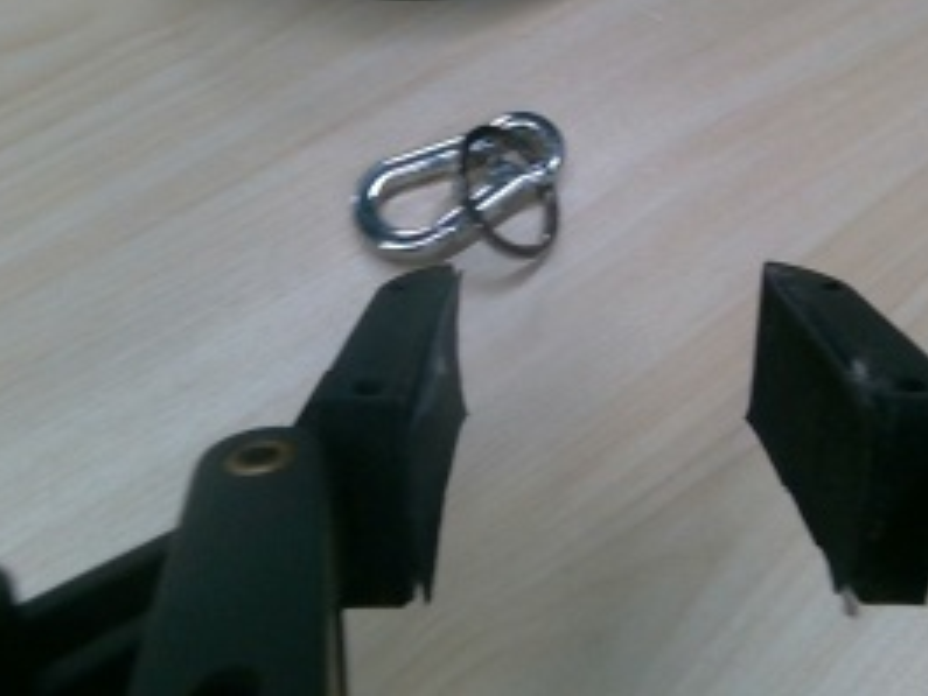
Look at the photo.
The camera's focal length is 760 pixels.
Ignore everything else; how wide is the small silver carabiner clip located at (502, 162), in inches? About 1.0 in across.
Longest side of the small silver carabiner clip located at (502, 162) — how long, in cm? 4.4 cm, roughly.
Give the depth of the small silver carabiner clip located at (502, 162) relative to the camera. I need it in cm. It's roughly 17.2 cm from the lens.
